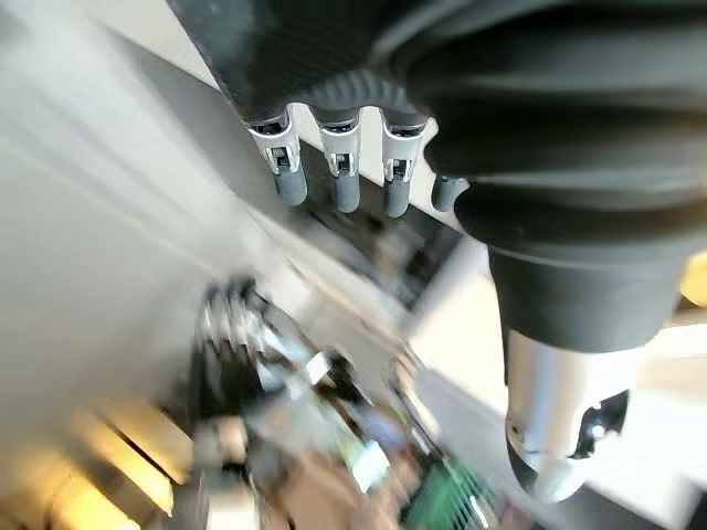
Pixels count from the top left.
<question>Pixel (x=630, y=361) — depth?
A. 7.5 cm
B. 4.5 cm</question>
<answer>A</answer>
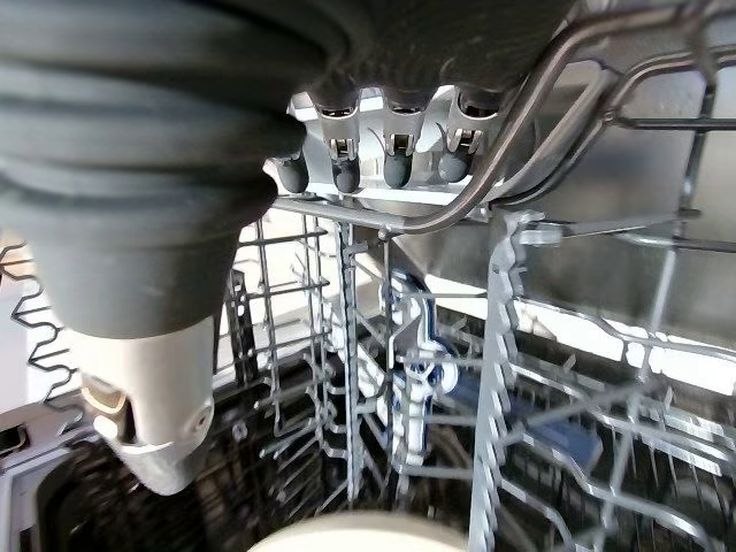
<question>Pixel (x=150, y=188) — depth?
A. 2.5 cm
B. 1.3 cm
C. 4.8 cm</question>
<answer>C</answer>
